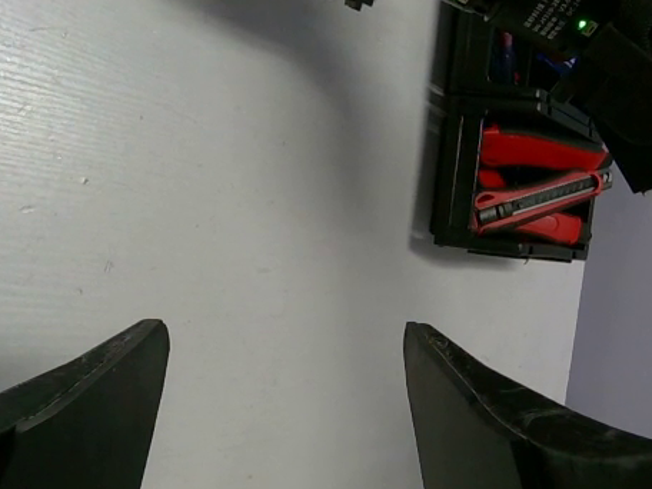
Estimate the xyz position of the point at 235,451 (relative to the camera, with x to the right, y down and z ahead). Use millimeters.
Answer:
(-59, 135, 358)

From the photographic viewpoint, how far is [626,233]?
0.79 m

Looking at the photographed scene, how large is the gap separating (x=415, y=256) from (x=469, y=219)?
0.06 meters

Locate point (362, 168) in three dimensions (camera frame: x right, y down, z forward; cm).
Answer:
(2.7, -5.7, 42.3)

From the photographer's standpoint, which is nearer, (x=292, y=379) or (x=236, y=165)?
(x=236, y=165)

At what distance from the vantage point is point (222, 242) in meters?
0.34

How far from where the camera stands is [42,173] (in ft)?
0.86

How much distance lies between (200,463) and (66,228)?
0.548 ft

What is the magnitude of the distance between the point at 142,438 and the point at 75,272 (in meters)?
0.17

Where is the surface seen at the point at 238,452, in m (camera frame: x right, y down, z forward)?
(-0.058, 0.137, 0.360)

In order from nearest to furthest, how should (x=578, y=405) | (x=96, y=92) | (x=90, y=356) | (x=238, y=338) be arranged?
(x=90, y=356) → (x=96, y=92) → (x=238, y=338) → (x=578, y=405)

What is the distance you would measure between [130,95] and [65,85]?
0.03m

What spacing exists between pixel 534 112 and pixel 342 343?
0.23m

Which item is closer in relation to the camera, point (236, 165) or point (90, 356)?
point (90, 356)

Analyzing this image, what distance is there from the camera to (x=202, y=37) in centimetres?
31.9

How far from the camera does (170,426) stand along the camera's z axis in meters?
0.32

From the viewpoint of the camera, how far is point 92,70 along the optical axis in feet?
0.91

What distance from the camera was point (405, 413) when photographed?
0.49m

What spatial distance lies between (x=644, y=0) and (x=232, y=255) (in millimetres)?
242

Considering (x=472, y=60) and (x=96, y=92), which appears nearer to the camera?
(x=96, y=92)

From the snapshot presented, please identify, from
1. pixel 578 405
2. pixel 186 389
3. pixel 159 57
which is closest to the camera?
pixel 159 57

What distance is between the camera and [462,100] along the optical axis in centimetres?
45.3

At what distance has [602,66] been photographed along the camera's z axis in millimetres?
253
